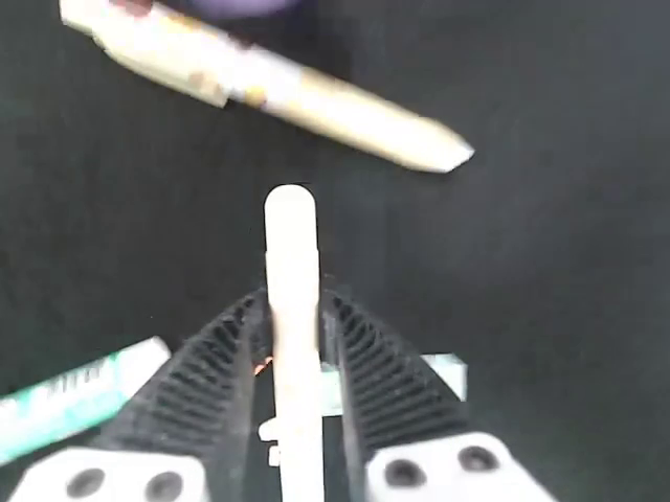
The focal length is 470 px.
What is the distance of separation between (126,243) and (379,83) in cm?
10.7

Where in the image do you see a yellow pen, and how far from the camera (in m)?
(262, 90), 0.161 m

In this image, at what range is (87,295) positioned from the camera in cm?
17.1

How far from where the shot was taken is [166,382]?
97 mm

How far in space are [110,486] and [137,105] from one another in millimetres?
133

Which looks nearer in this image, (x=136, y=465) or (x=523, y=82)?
(x=136, y=465)

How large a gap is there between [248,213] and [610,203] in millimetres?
137

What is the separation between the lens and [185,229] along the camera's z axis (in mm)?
171

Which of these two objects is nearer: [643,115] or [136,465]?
[136,465]

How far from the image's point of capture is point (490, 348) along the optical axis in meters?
0.18

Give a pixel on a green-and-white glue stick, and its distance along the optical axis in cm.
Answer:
(64,402), 15.9 cm

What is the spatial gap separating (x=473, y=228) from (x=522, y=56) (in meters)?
0.06

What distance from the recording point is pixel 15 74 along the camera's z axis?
160mm

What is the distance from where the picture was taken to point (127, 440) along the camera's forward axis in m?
0.08

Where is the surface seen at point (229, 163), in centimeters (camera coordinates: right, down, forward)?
(-4.1, -3.2, 16.9)

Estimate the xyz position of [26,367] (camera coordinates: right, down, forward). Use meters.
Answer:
(-0.115, 0.042, 0.171)

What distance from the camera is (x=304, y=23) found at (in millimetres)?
165

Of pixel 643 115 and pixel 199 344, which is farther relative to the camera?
pixel 643 115

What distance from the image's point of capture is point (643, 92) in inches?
6.92

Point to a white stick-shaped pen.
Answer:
(291, 240)
